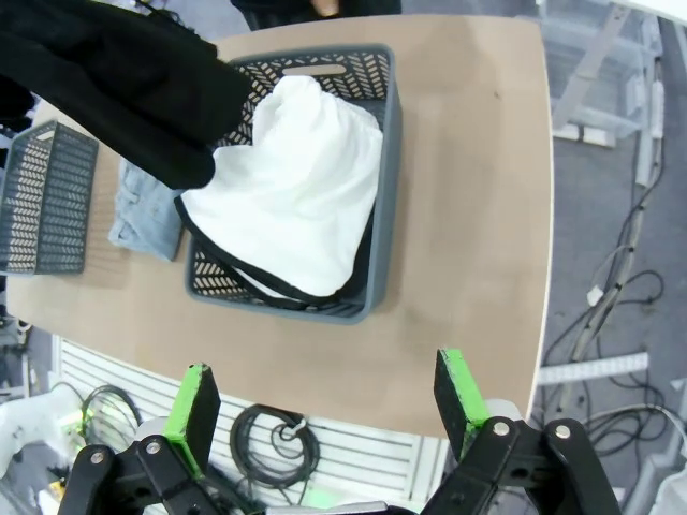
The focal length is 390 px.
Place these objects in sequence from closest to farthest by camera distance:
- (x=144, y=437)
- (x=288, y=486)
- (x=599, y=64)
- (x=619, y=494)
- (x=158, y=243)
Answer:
(x=144, y=437) → (x=158, y=243) → (x=288, y=486) → (x=599, y=64) → (x=619, y=494)

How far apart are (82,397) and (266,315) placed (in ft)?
2.324

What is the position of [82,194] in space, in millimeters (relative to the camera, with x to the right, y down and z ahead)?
(-514, -142, 642)

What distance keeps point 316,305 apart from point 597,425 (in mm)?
1318

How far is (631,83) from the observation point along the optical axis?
108.8 cm

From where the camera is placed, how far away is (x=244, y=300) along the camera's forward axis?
0.429 metres

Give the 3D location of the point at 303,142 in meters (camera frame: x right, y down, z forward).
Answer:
(-0.039, -0.123, 0.372)

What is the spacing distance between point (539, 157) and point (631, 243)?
1065mm

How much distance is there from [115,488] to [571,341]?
1.426 metres

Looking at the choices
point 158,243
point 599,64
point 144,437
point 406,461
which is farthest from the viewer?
point 599,64

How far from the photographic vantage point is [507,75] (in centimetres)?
45.9

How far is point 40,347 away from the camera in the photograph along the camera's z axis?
1.906 metres

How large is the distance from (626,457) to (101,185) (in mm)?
1856

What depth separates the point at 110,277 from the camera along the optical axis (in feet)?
2.076

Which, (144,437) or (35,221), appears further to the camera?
(35,221)

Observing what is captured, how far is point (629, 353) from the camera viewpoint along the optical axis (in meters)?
1.122

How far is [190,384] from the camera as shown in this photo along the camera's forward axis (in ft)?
0.382

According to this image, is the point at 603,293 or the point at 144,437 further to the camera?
the point at 603,293

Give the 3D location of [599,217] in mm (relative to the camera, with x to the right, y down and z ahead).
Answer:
(924, -178, 1185)

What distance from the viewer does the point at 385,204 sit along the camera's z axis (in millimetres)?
400

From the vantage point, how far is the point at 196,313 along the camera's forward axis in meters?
0.571

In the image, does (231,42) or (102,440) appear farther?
(102,440)

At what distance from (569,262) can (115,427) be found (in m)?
1.478
